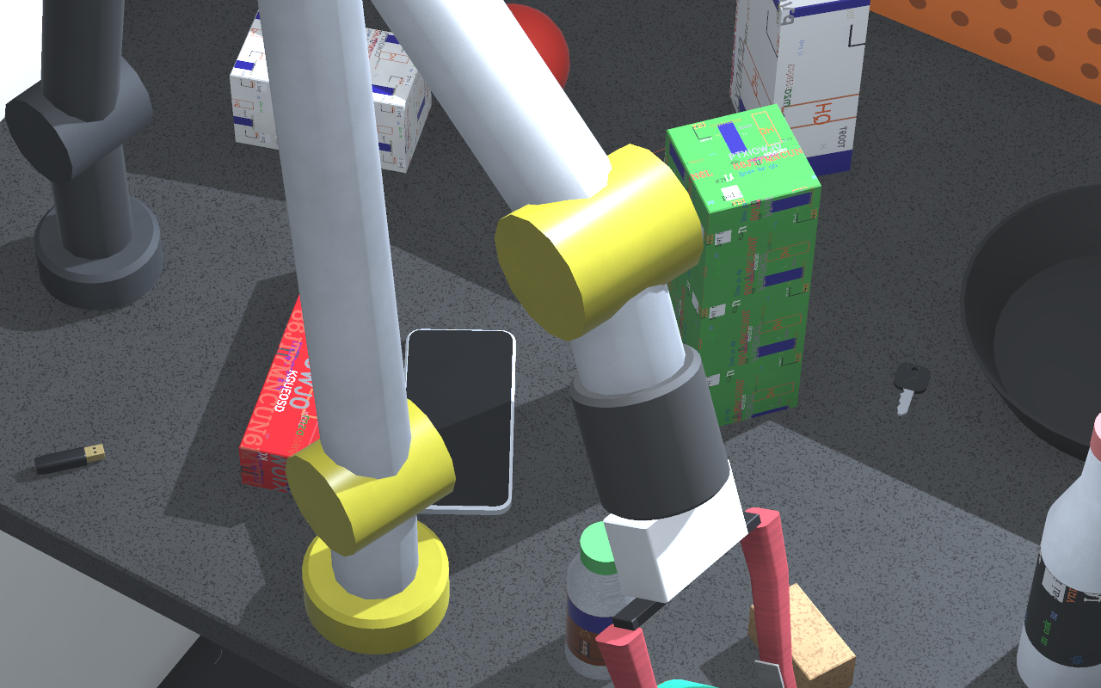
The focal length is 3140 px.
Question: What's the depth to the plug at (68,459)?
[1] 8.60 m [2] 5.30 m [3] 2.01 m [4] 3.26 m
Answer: 3

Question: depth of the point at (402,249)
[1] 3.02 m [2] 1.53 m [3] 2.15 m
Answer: 3

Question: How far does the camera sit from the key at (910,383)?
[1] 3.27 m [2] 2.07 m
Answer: 2

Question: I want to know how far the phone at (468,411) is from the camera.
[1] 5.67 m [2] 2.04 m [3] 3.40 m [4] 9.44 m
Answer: 2

